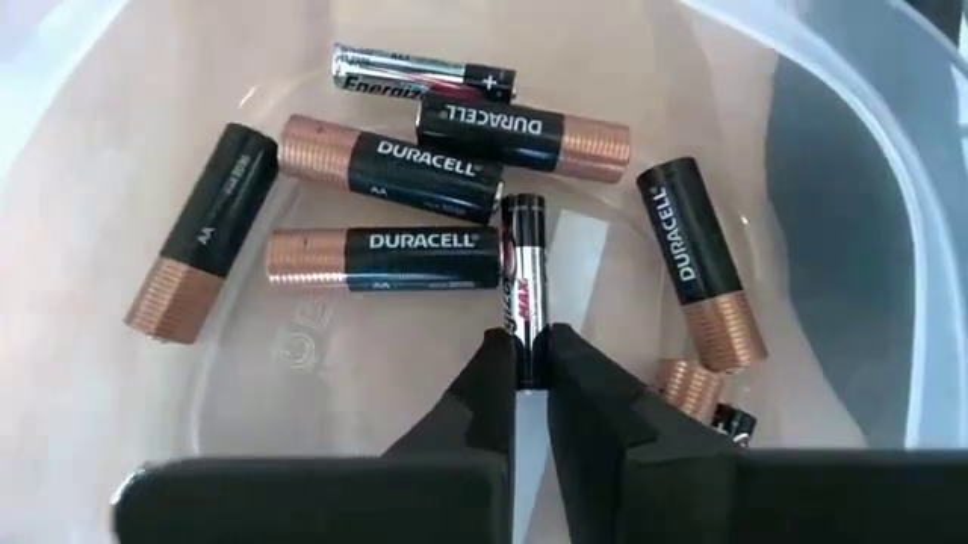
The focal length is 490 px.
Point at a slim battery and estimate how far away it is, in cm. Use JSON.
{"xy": [344, 157], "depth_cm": 10.2}
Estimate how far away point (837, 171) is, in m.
0.12
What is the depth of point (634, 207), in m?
0.12
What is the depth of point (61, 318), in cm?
10.9
